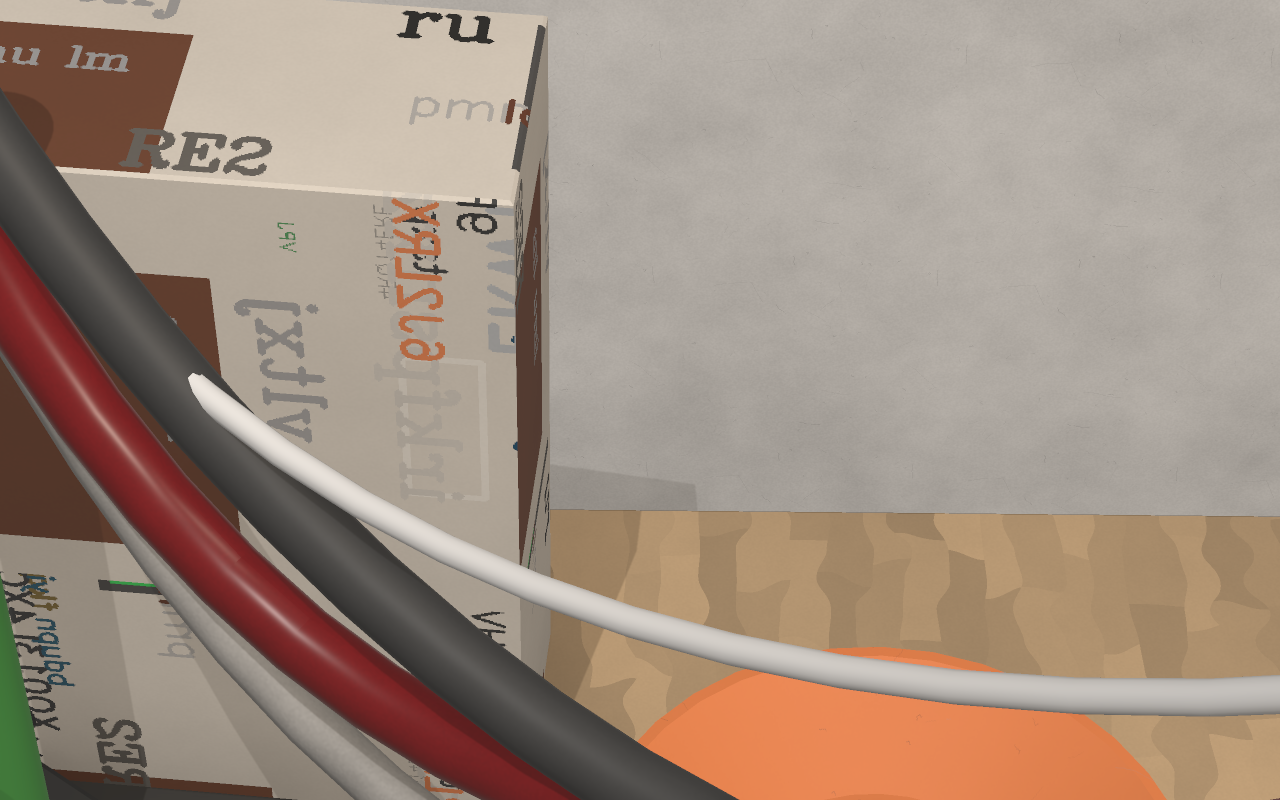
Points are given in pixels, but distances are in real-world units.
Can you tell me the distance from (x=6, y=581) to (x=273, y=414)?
0.096 meters

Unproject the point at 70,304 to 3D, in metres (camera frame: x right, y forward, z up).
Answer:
(-0.095, 0.474, 0.016)

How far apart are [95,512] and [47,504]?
1.1cm

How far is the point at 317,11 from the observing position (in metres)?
0.623

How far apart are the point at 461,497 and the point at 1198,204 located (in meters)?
0.324

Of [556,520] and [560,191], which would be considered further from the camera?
[560,191]

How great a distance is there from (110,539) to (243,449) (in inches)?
7.90

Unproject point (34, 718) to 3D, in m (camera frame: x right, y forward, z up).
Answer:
(-0.154, 0.720, -0.081)

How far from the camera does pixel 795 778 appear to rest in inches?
28.93

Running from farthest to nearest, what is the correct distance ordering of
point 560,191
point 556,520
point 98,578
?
point 560,191
point 556,520
point 98,578

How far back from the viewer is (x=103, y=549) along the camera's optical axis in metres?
0.670

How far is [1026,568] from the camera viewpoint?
2.615ft

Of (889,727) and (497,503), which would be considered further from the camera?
(889,727)

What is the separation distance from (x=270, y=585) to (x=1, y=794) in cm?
15.2

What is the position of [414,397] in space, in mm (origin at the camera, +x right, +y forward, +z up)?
(-50, 623, 1)

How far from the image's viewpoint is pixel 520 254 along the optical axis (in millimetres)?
603

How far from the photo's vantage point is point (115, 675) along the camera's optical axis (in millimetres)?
704

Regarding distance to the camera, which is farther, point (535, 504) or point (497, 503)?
point (535, 504)

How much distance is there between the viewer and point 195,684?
0.704 meters

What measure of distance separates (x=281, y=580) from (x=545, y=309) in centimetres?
18.3

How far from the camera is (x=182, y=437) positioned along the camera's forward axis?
0.478 m

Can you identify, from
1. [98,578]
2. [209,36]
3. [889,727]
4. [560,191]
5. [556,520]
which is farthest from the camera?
[560,191]

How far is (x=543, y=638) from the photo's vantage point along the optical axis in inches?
29.60
